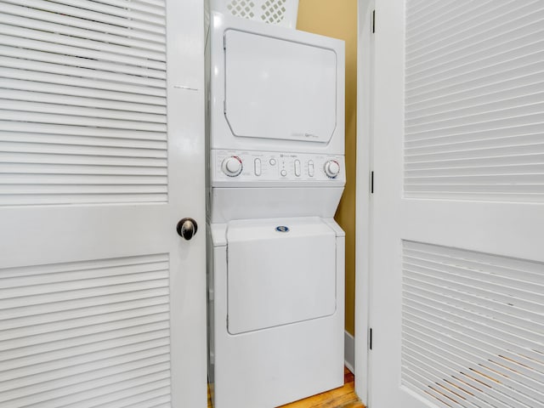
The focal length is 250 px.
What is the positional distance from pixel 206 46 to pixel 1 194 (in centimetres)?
103

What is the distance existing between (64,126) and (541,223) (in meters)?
1.38

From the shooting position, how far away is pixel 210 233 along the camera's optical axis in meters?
1.15

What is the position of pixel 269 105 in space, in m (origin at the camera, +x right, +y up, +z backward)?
(-0.01, 0.43, -1.12)

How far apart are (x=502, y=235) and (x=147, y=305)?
3.75 ft

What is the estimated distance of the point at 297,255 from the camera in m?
1.18

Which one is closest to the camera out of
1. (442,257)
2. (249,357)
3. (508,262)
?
(508,262)

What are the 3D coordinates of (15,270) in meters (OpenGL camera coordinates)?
(-0.73, -0.19, -0.72)

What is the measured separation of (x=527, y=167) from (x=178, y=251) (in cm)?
110

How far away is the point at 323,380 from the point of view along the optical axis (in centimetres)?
125

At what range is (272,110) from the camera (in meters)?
1.13

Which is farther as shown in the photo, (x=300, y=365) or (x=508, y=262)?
(x=300, y=365)

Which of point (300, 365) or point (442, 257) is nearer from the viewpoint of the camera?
point (442, 257)

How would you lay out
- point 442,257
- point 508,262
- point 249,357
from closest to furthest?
point 508,262 → point 442,257 → point 249,357

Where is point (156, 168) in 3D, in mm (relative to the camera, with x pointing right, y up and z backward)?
(-391, 120, -866)

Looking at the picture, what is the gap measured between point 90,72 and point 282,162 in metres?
0.74

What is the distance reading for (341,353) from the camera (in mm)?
1278

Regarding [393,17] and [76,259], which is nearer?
[76,259]

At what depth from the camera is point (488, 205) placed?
2.62 ft

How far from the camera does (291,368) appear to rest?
1.18m

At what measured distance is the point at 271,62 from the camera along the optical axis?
1120 millimetres

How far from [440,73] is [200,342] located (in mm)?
1309

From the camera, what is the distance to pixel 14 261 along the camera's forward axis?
2.33ft
